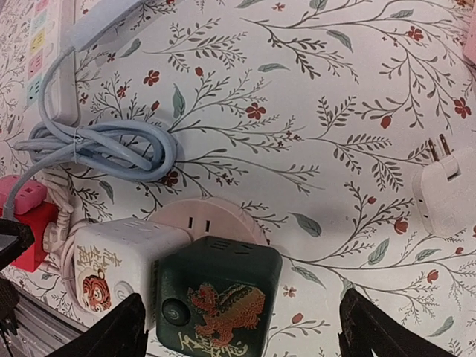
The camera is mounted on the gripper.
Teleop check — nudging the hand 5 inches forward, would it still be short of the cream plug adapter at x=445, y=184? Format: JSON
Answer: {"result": false}
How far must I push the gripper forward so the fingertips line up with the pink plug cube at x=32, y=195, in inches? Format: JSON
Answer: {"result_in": 4.3}
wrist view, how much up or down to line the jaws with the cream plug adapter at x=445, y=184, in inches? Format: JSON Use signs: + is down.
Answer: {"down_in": -0.9}
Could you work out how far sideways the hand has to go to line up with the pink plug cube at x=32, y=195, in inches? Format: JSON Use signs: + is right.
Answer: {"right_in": -8.2}
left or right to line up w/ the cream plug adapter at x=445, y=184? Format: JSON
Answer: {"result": "right"}
